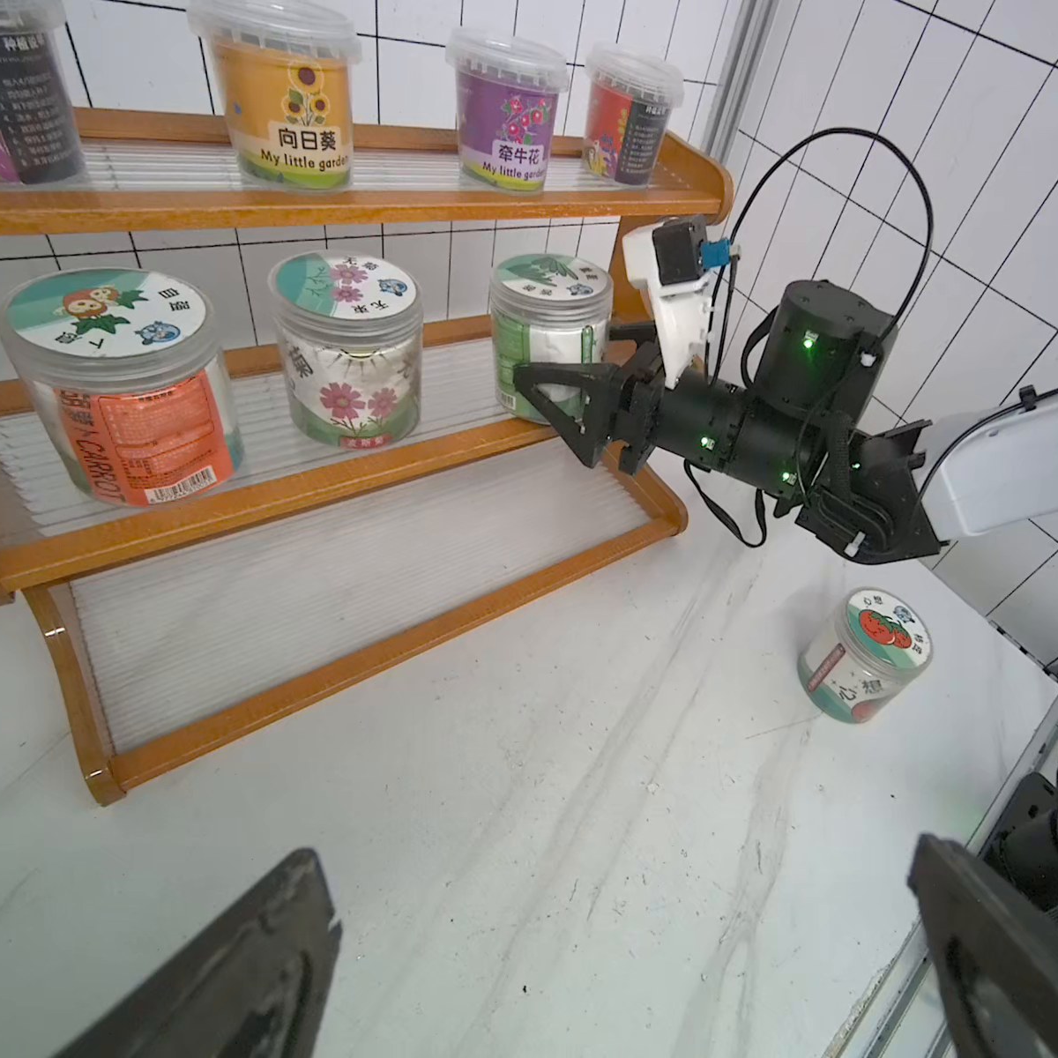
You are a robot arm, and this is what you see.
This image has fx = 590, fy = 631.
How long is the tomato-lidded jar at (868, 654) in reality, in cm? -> 11.6 cm.
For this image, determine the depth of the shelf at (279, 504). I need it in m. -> 0.332 m.
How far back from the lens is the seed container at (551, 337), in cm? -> 37.0 cm.
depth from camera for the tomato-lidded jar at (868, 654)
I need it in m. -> 0.484 m.
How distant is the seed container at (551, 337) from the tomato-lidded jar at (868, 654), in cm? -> 34.1 cm.
